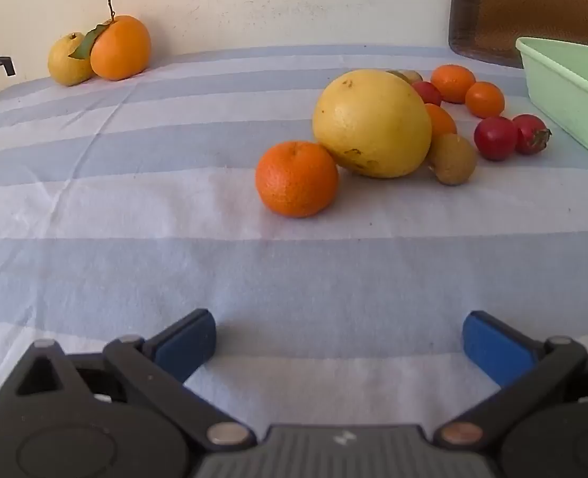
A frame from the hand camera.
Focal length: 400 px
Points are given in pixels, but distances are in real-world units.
What is the distance between the spot at pixel [75, 170] and the spot at pixel [418, 265], measured point to point? ~24.7 cm.
Estimate the distance from the camera to the spot at pixel [75, 170]. ~26.2 cm.
depth check: the spot at pixel [50, 88] vs the spot at pixel [418, 265], which is farther The spot at pixel [50, 88].
Please tell me the depth of the spot at pixel [70, 180] as seen from the camera. ~25.2 cm.
